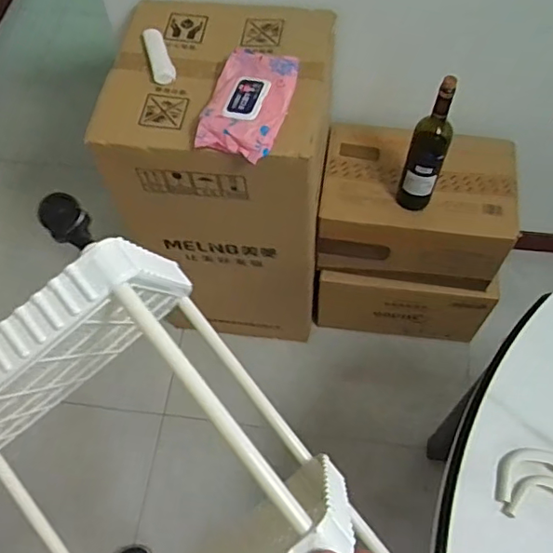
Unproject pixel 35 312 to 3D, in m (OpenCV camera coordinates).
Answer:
(-0.165, 0.025, 0.388)

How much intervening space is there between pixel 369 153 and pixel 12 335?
1094 millimetres

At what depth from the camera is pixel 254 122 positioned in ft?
2.997

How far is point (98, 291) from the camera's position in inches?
15.26

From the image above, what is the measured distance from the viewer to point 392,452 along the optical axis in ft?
4.902

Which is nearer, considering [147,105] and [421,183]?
[147,105]

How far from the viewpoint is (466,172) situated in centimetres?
126.9

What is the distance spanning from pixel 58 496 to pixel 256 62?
3.902 feet

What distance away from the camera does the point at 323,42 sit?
3.519 feet

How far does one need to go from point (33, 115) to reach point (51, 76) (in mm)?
237

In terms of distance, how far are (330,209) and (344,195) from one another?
0.149ft

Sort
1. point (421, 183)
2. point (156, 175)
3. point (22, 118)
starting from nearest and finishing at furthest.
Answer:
point (156, 175) < point (421, 183) < point (22, 118)

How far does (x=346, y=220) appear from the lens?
1245mm

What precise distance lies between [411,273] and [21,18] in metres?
2.119

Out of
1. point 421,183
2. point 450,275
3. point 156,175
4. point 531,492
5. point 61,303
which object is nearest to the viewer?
point 61,303

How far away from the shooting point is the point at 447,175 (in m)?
1.273

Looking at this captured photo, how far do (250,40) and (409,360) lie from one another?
3.093 feet

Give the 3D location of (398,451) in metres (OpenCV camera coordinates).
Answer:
(0.319, 0.457, 1.479)

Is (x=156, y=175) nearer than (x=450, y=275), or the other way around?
(x=156, y=175)

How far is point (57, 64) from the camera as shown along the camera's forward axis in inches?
93.93

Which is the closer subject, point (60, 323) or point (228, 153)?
point (60, 323)

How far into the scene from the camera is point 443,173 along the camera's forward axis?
1.277m

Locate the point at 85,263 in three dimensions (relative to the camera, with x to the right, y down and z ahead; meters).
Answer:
(-0.131, -0.009, 0.390)
